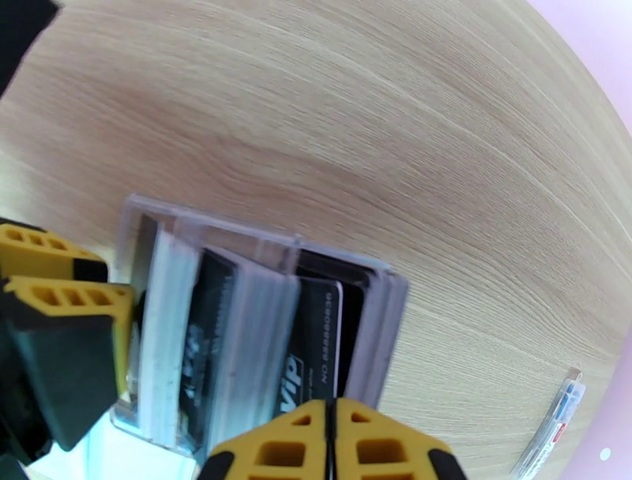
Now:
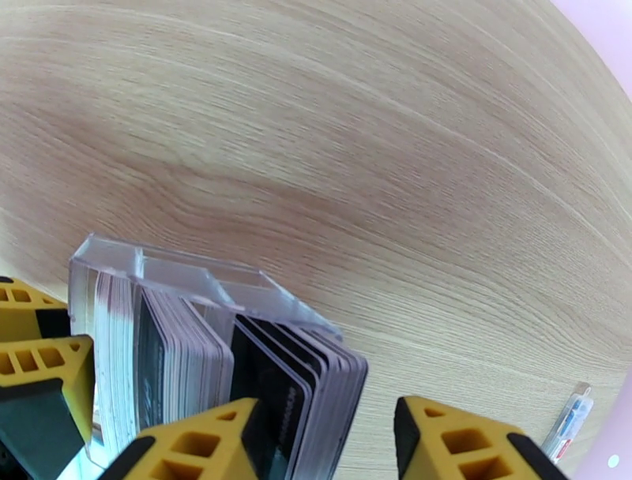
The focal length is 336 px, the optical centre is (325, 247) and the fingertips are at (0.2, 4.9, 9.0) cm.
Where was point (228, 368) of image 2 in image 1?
[293, 292]
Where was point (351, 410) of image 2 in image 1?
[394, 332]
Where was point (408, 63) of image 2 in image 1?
[425, 67]
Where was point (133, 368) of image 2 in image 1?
[187, 309]
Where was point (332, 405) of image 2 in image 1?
[380, 320]
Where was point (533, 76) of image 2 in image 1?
[528, 85]
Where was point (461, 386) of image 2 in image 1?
[468, 357]
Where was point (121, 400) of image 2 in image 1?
[168, 345]
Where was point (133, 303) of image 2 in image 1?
[195, 241]
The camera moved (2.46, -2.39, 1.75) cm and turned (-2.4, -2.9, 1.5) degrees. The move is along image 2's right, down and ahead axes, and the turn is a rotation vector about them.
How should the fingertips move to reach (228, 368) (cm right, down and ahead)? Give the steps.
In image 1: (293, 292)
Lens distortion: too large to triangulate
Depth ~ 9.0 cm
Right of the camera ~ -2.8 cm
Down from the camera ~ 3.5 cm
From the fingertips = (right, down, depth) - fingertips = (-2.8, 3.5, 9.0) - (0.2, 4.9, 9.0) = (-3.0, -1.4, 0.0) cm
Between the fingers? maybe
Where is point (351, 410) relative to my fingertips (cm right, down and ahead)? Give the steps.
In image 1: (394, 332)
Lens distortion: too large to triangulate
Depth ~ 8.8 cm
Right of the camera ~ 0.7 cm
Down from the camera ~ 4.7 cm
From the fingertips = (right, down, depth) - fingertips = (0.7, 4.7, 8.8) - (0.2, 4.9, 9.0) = (0.5, -0.2, -0.2) cm
Between the fingers? yes
